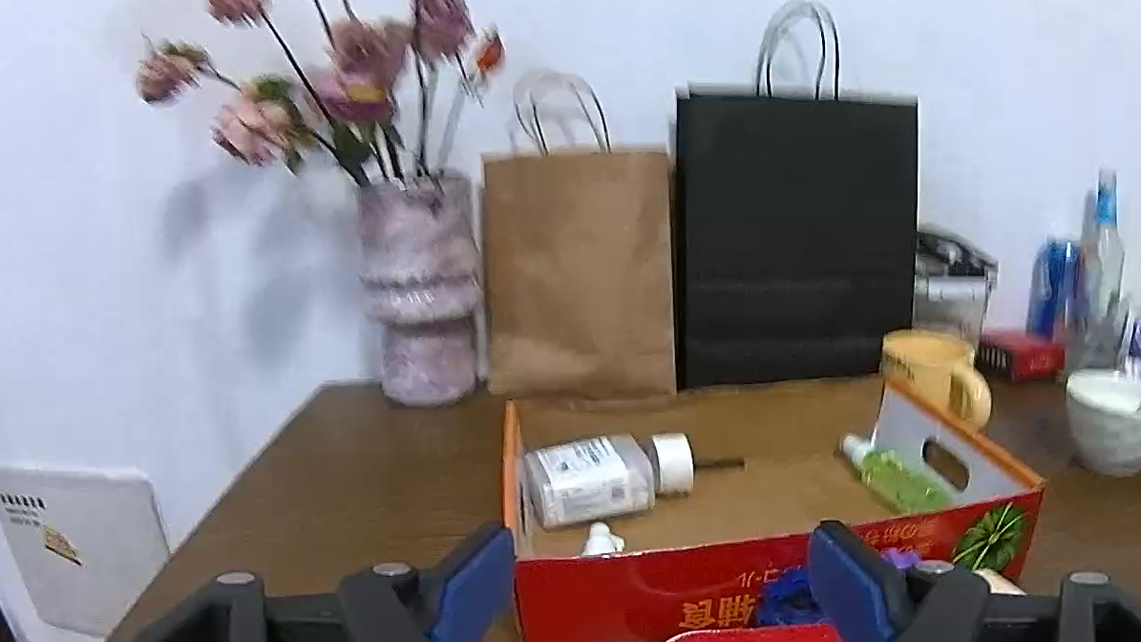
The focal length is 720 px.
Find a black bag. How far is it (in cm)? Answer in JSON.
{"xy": [797, 244], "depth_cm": 72.6}
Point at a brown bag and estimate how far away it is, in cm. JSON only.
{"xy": [578, 277], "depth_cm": 75.7}
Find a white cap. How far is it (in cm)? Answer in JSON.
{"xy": [672, 464], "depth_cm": 53.2}
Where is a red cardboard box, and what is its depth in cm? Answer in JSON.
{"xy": [604, 605], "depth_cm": 35.7}
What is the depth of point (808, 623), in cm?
35.6
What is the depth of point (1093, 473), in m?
0.563
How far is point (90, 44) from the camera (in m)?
0.656
